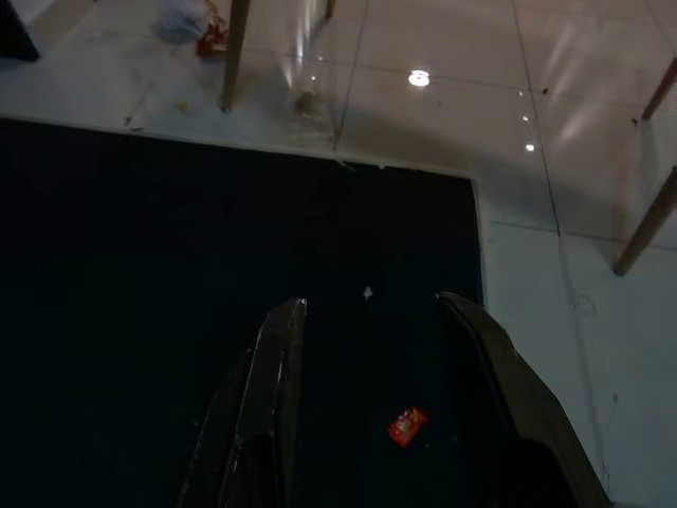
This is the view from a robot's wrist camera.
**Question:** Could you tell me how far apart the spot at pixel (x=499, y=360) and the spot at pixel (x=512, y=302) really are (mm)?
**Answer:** Roughly 876 millimetres.

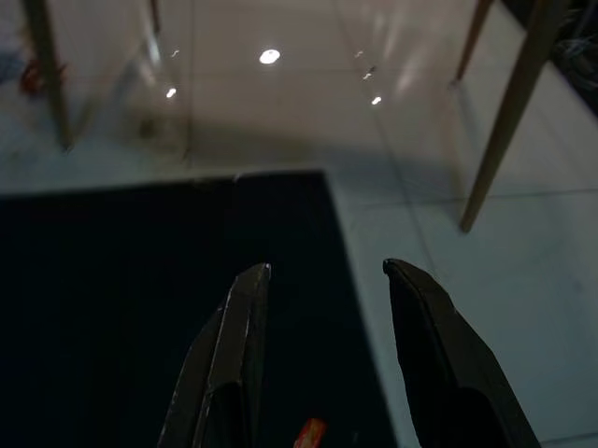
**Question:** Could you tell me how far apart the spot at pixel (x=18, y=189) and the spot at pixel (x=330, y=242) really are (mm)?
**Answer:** Roughly 743 millimetres.

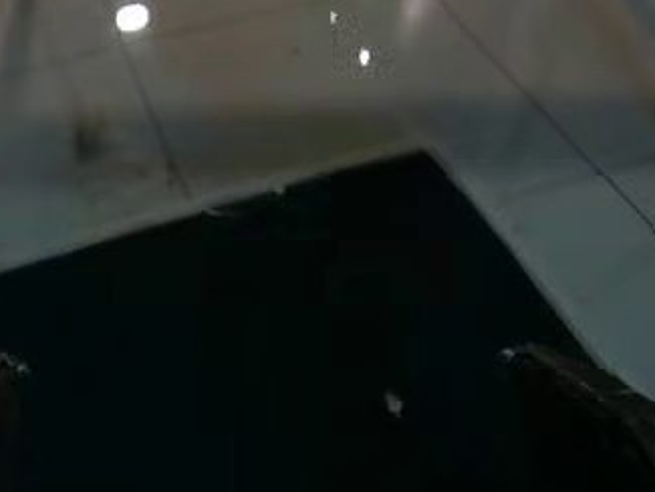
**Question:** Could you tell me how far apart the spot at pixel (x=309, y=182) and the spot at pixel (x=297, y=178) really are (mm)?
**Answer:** Roughly 18 millimetres.

